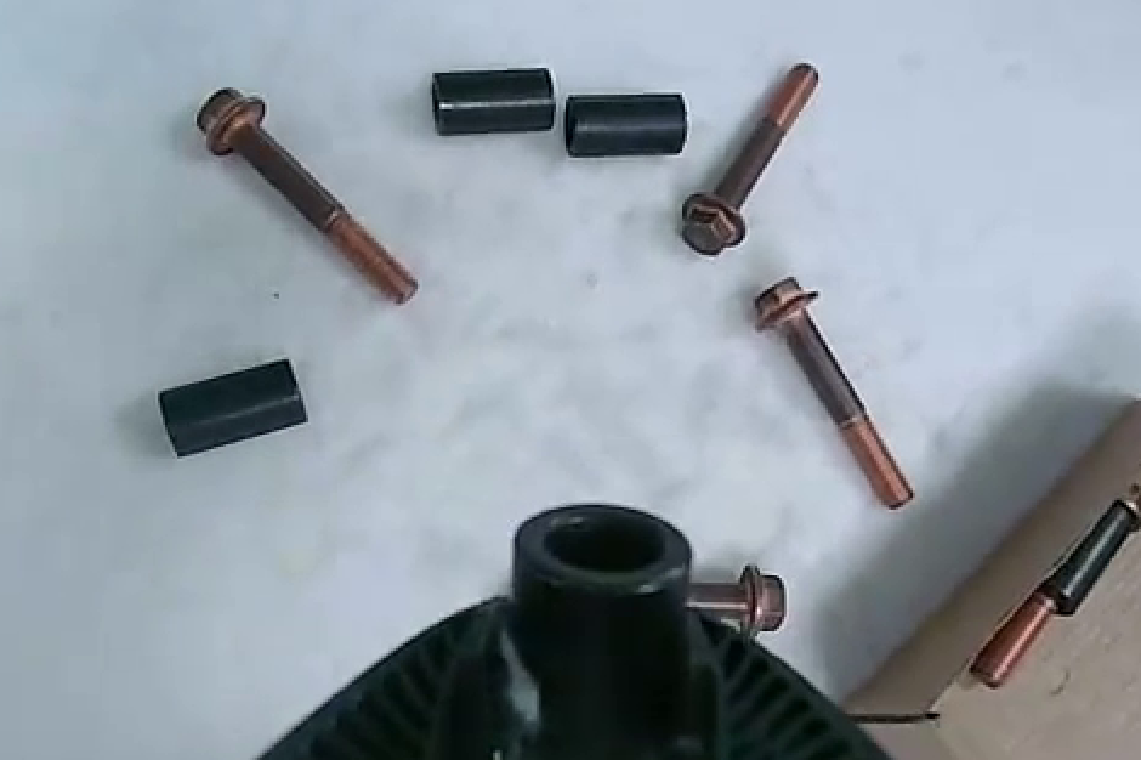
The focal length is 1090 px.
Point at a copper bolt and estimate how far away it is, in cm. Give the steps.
Pixel: (229, 120)
Opposite edges: (209, 98), (408, 298)
Size in the image = √((408 − 209)² + (298 − 98)²) = 282 px
Real size ≈ 7.3 cm
Distance from the camera = focal length × real size ÷ size in the image = 1090 × 7.3 ÷ 282 = 28.2 cm
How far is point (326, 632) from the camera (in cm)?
28.2
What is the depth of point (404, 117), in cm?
31.8
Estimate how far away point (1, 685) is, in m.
0.266
